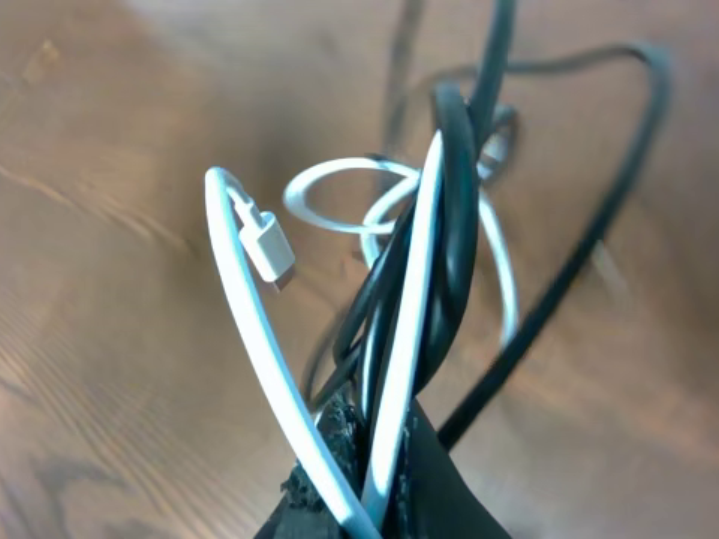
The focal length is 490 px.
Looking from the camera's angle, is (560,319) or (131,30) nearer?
(560,319)

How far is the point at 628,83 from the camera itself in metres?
0.333

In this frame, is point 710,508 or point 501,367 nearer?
point 710,508

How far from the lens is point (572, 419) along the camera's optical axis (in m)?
0.268

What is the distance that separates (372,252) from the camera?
1.178 ft

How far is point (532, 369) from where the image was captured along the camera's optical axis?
28.7 cm

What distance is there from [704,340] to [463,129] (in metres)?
0.238

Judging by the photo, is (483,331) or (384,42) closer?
(483,331)

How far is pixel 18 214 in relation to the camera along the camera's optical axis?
59.3cm

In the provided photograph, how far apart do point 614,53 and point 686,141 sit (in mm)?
91

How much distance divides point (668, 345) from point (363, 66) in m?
0.337

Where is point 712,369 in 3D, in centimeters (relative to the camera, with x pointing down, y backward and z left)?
(5.2, -25.1, -18.4)

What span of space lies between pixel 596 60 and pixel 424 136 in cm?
13.4

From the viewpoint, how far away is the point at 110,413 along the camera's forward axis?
40.6 cm

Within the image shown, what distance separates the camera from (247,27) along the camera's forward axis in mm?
550

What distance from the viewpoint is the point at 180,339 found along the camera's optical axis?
1.336 feet

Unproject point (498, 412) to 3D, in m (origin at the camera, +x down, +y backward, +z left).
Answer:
(0.084, -0.285, -0.082)
